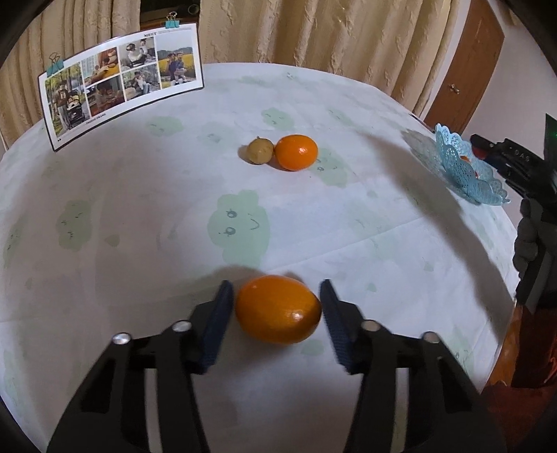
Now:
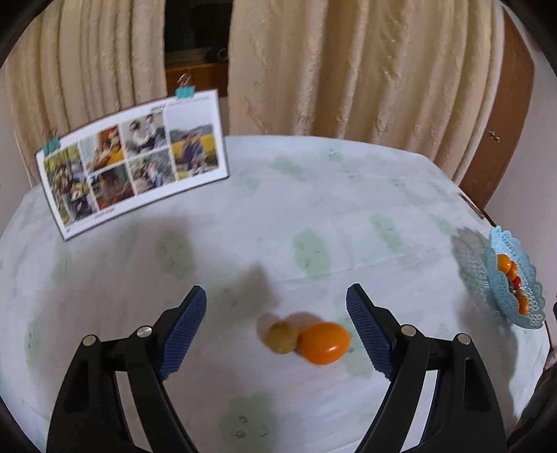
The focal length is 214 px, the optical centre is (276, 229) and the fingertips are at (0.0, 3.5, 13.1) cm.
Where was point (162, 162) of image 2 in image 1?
[150, 74]
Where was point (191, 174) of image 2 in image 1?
[173, 84]
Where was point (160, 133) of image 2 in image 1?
[150, 52]
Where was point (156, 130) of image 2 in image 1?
[147, 50]
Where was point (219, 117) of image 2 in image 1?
[197, 44]
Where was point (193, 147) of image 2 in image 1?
[176, 63]
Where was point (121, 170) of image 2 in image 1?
[115, 81]
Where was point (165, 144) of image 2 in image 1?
[154, 60]
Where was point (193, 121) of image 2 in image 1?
[177, 44]
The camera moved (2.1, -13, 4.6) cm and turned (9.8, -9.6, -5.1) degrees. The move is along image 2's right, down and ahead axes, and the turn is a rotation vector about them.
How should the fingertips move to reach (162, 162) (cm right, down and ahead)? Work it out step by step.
Same point in image 1: (150, 74)
Lens distortion: too large to triangulate
Depth by eye ~ 26.1 cm
Right of the camera ~ -16.1 cm
Down from the camera ~ -9.5 cm
Offset = (right, down, depth) - fingertips = (-16.1, -9.5, 26.1) - (0.0, 3.5, 13.1) = (-16.1, -13.0, 13.0) cm
If I closed now, would that point be between the fingertips? no
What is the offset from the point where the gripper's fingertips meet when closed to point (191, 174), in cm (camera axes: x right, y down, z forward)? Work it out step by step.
Same point in image 1: (173, 84)
Lens distortion: too large to triangulate
Depth by eye ~ 29.4 cm
Right of the camera ~ -12.6 cm
Down from the camera ~ -8.2 cm
Offset = (right, down, depth) - fingertips = (-12.6, -8.2, 29.4) - (0.0, 3.5, 13.1) = (-12.6, -11.7, 16.3) cm
If I closed now, would that point be between the fingertips? no
